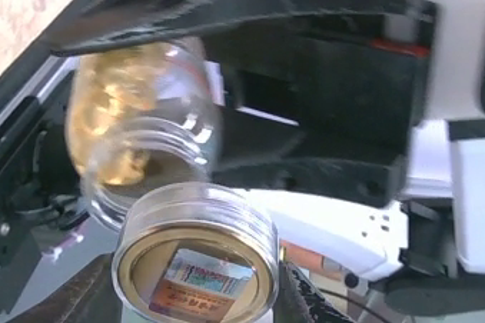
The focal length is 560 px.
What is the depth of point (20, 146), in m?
0.456
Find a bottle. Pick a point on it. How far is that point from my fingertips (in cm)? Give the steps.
Where the fingertips would meet: pixel (195, 262), depth ≈ 14.8 cm
Bottle: pixel (142, 123), depth ≈ 16.4 cm
Ahead = object depth − fingertip depth = 16.4 − 14.8 = 1.6 cm
Right of the fingertips ≈ -1.7 cm
Down from the fingertips ≈ -3.8 cm
Total distance = √(ahead² + right² + down²) = √(1.6² + (-1.7)² + (-3.8)²) = 4.5 cm
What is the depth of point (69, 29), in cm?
18.3
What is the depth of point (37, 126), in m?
0.479
